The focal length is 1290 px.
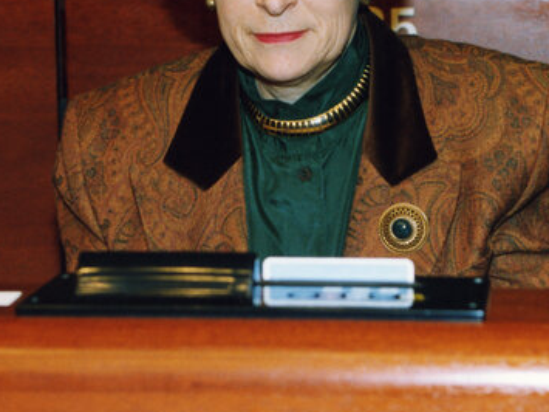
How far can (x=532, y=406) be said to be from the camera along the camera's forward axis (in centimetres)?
53

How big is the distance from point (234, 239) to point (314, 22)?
0.27 m

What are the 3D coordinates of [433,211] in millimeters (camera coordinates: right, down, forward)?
(183, 6, 1475)

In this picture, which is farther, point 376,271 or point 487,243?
point 487,243

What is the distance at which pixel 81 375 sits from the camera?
55cm

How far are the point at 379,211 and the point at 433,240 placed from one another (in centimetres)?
7

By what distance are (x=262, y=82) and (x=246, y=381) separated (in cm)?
109

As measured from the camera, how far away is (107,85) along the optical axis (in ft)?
5.48

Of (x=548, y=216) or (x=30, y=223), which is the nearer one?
(x=548, y=216)

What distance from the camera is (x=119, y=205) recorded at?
155 cm

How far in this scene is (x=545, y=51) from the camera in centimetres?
177

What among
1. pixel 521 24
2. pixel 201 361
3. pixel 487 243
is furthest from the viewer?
pixel 521 24

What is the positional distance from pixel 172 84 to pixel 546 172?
0.47 metres

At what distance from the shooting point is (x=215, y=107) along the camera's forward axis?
1.55m

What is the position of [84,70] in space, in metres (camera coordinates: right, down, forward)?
(-0.27, -0.19, 1.85)

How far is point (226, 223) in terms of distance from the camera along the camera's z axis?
1515 mm

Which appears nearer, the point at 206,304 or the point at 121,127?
the point at 206,304

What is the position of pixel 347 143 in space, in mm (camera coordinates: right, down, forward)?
(88, -75, 1549)

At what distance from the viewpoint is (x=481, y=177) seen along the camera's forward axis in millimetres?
1489

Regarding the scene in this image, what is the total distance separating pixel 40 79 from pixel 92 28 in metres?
0.10

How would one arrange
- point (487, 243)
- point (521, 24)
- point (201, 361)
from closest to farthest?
point (201, 361) < point (487, 243) < point (521, 24)

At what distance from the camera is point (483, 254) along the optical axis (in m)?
1.49

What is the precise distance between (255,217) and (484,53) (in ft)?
1.14
